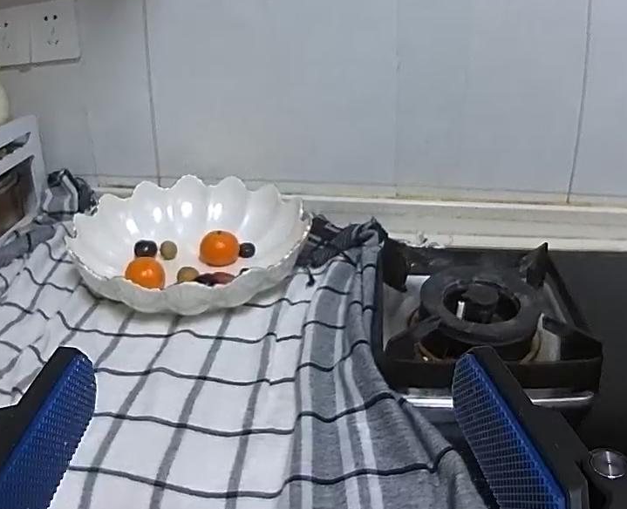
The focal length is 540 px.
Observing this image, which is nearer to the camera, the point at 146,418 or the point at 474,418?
the point at 474,418

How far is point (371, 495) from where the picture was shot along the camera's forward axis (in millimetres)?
347

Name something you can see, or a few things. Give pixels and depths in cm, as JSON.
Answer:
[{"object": "checked cloth", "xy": [232, 465], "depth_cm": 38.5}, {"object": "gas hob", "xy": [485, 308], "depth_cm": 48.5}, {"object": "white scalloped bowl", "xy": [180, 208], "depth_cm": 71.0}]

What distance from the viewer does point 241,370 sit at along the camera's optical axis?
483 millimetres

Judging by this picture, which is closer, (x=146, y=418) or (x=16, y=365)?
(x=146, y=418)

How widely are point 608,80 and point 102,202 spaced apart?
694 millimetres

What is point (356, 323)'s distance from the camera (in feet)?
1.573

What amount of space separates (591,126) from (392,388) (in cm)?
48.0

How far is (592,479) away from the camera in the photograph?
7.6 centimetres

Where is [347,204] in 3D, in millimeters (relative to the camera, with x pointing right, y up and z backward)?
(47, 68, -732)

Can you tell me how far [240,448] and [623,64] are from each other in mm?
657

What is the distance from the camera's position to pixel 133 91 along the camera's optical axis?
0.699 meters

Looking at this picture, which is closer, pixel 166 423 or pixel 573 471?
pixel 573 471

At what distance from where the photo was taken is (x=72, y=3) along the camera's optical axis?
639 millimetres

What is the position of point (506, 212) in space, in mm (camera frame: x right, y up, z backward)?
(268, 54, -711)

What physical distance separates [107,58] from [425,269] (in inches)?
20.15

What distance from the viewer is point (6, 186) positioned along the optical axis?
66.5 cm

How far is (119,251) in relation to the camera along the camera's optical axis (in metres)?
0.639
